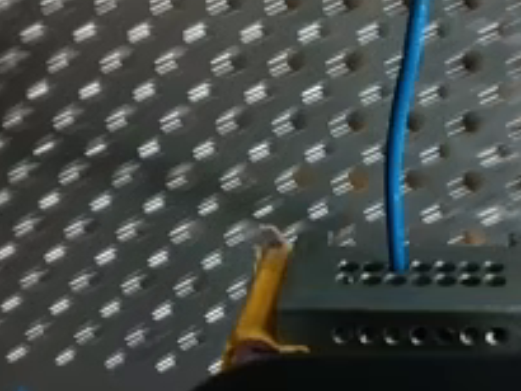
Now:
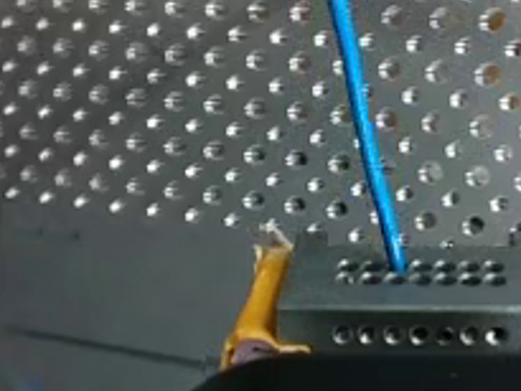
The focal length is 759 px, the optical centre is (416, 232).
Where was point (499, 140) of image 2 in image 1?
[52, 239]
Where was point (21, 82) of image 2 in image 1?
out of view
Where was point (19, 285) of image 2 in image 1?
out of view
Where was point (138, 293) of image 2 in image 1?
out of view
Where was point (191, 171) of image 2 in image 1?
out of view
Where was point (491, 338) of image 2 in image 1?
moved
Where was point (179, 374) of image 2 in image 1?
out of view
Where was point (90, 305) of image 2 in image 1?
out of view
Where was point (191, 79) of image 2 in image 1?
out of view
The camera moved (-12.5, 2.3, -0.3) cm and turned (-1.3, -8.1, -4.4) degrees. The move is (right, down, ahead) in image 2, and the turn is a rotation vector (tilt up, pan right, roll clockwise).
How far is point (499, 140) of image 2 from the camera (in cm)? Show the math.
Match in image 1: (52, 239)
Lens distortion: small
Without the rotation = (52, 239) rotated by (1.3, 8.1, 4.4) degrees = (177, 199)
Disparity in x = 177 - 499 = -322 px
Pixels from centre = 177 - 416 = -239 px
Depth = (focal length × move right - pixels from centre × move ahead) / disparity = (759 × (-12.5) - (-239) × (-0.3)) / (-322) = (-9487.5 - 71.7) / (-322) = -9559.2 / (-322) = 29.7 cm
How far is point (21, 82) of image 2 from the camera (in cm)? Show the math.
Match in image 1: out of view, so can't triangulate
Depth by eye ≈ 36.1 cm
